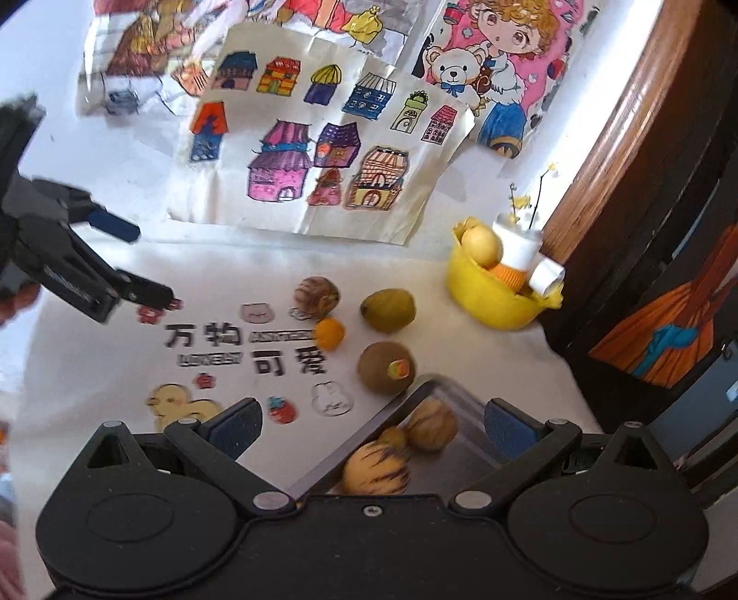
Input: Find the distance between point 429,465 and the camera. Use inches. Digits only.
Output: 12.4
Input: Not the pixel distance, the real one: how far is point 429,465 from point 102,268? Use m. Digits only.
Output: 0.320
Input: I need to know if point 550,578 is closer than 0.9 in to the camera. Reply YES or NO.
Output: NO.
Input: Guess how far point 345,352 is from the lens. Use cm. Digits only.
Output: 39.0
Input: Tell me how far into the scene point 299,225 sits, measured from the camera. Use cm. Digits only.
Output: 45.3
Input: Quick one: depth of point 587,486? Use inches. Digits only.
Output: 2.1
